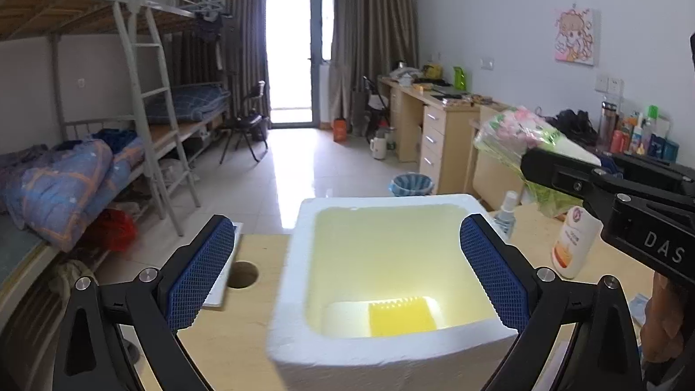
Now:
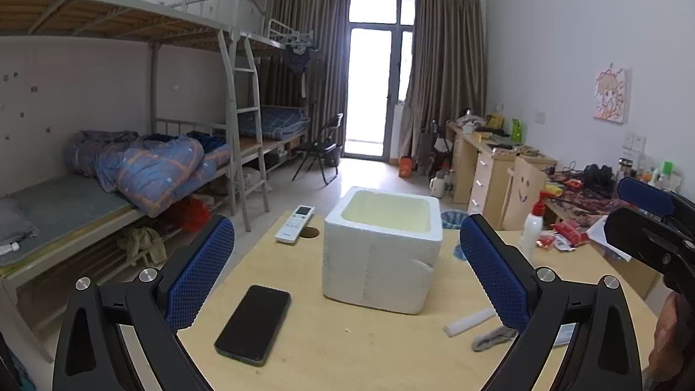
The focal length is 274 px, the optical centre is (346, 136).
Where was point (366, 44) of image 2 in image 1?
[283, 4]
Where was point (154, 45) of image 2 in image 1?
[53, 38]
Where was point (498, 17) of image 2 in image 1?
out of view
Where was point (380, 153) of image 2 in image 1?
[309, 118]
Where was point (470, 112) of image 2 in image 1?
[402, 64]
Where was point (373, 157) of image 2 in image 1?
[302, 123]
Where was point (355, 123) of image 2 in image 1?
[279, 90]
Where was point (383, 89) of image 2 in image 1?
[306, 49]
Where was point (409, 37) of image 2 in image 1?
out of view
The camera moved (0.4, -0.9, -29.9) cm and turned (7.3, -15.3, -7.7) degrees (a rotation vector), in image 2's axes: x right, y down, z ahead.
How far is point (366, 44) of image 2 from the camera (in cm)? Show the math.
Same point in image 1: (283, 4)
Lens distortion: too large to triangulate
Depth by eye ≈ 385.7 cm
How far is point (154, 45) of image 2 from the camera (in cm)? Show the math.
Same point in image 1: (53, 38)
Lens distortion: too large to triangulate
Depth by eye ≈ 198.5 cm
